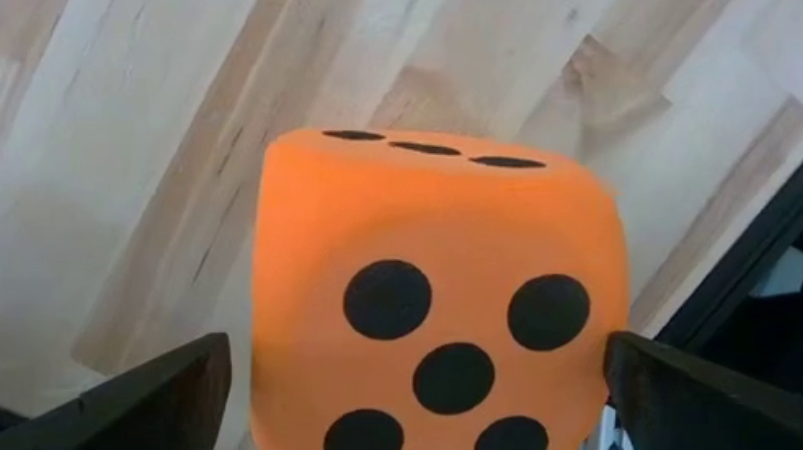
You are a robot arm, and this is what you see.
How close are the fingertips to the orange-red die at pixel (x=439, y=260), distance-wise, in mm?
23 mm
